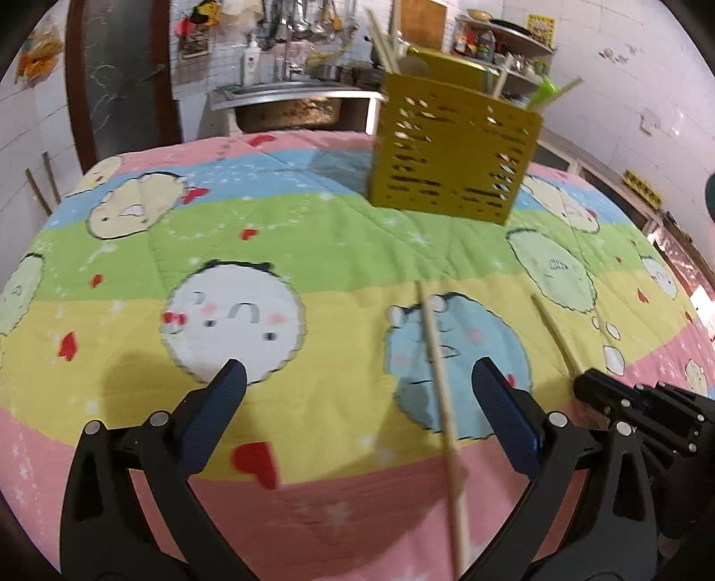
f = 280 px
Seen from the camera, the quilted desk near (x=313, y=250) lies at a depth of 204mm.
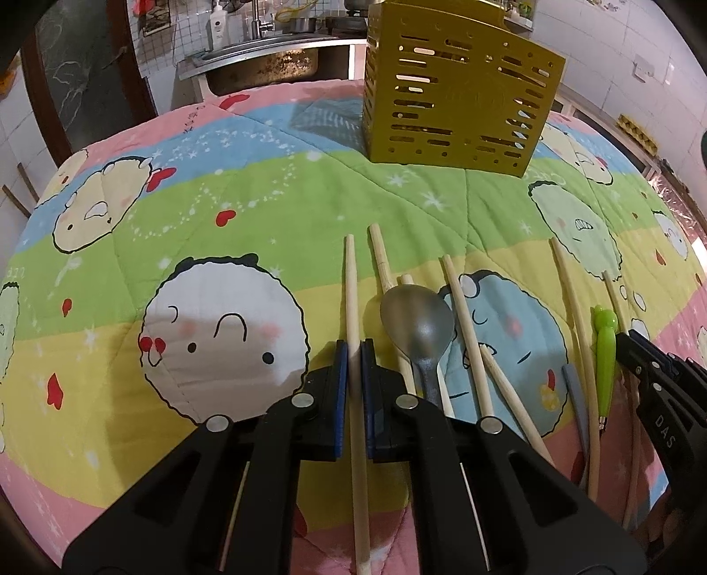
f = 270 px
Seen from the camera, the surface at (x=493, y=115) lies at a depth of 164mm.
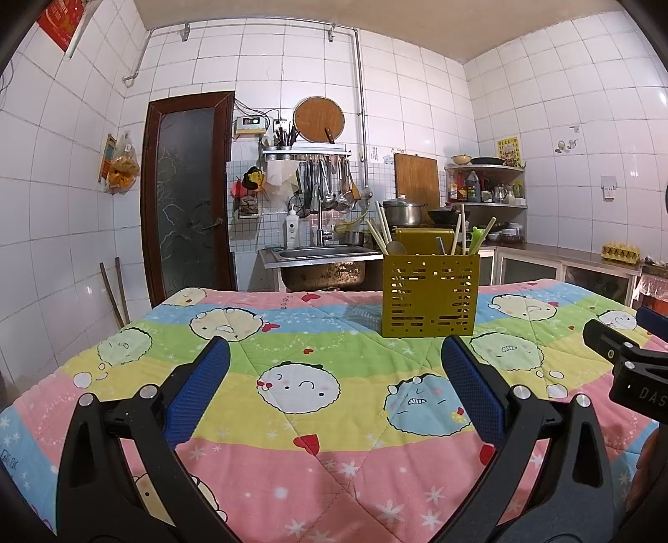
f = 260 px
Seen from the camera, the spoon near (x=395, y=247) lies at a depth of 384mm.
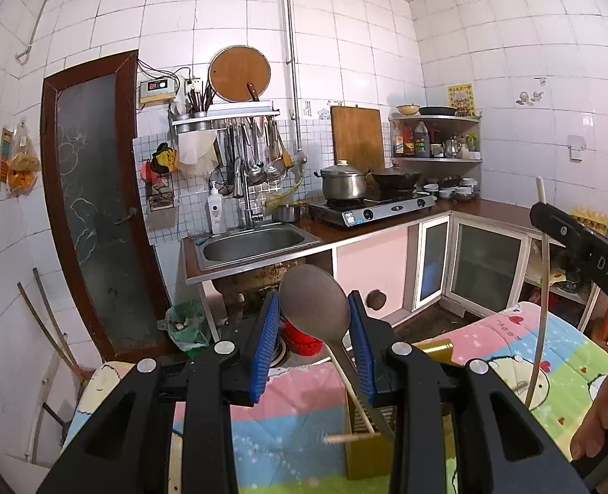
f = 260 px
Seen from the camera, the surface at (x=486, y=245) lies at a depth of 1302mm.
